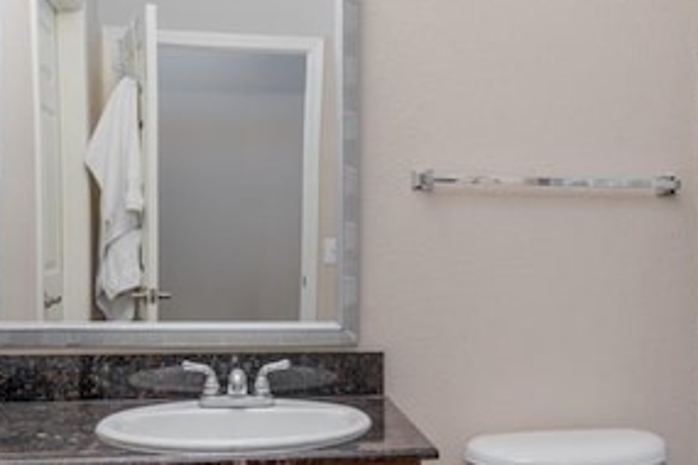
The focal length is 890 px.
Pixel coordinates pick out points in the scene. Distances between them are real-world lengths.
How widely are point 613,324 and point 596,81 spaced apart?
1.94ft

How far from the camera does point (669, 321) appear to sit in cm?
213

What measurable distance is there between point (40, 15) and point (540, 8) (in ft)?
3.70

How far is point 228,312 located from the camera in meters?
2.02

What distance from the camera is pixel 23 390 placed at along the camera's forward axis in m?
1.96

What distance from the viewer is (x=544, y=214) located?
2105 millimetres

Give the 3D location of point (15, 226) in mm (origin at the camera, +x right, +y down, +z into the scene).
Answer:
(-710, -12, 1999)

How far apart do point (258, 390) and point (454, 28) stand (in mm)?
943

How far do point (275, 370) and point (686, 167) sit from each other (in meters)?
1.12

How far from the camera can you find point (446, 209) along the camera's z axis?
208 cm

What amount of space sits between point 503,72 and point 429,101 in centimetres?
19

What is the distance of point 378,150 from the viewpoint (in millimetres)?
2068

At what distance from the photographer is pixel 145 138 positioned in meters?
2.01

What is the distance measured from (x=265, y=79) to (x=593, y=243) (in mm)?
867

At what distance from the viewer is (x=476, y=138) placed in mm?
2090

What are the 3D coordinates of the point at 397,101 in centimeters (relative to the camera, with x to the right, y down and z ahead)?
(12, -30, 207)

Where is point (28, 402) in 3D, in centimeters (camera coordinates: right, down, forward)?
(-67, 36, 196)

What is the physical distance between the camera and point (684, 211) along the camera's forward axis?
7.03 feet
